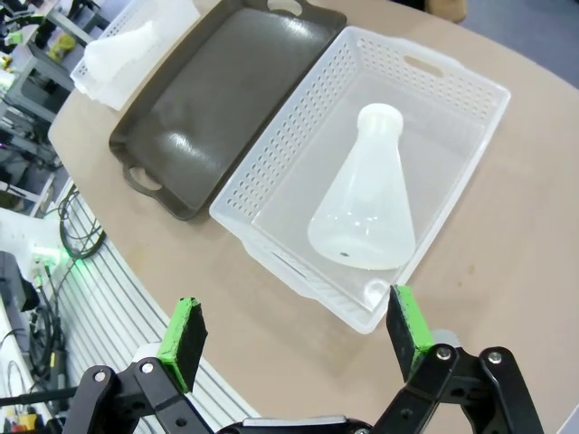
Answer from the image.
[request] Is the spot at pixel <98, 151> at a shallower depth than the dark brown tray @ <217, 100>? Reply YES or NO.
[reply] NO
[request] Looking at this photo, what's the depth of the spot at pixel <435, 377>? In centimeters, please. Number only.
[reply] 8.0
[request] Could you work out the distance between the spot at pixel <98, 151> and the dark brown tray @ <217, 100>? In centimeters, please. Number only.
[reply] 29.8
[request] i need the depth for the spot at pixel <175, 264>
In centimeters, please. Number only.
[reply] 45.1
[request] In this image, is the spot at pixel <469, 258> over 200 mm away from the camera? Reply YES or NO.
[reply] YES
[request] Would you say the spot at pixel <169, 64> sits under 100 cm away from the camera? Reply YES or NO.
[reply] YES
